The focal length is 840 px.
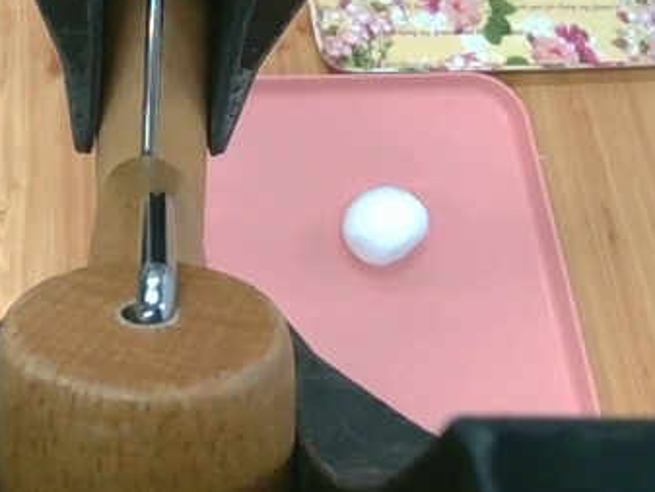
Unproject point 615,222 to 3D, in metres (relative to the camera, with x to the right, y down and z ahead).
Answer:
(0.171, -0.015, 0.541)

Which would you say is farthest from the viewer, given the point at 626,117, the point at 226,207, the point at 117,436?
the point at 626,117

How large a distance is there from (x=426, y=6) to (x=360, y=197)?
0.16m

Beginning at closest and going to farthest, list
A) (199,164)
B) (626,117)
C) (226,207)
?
(199,164)
(226,207)
(626,117)

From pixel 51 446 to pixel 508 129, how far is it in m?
0.49

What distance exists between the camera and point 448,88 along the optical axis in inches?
21.23

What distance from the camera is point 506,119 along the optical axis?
0.54 meters

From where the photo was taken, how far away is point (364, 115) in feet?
1.71

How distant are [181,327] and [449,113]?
463 millimetres

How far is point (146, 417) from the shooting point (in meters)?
0.08

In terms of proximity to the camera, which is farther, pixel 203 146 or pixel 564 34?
pixel 564 34

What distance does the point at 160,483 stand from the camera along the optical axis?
0.08 metres

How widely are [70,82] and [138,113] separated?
1.8cm

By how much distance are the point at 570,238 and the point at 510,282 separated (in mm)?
52

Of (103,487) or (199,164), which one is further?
(199,164)

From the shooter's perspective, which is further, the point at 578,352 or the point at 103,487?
the point at 578,352

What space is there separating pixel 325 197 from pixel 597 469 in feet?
1.51

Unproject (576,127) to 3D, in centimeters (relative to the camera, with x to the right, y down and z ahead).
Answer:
(15.4, -7.6, 55.8)

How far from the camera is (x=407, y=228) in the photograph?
1.530 feet

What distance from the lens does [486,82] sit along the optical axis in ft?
1.77

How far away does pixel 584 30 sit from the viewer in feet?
1.90

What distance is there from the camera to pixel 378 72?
0.52 m

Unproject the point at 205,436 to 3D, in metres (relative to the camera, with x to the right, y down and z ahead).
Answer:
(-0.012, 0.019, 0.083)
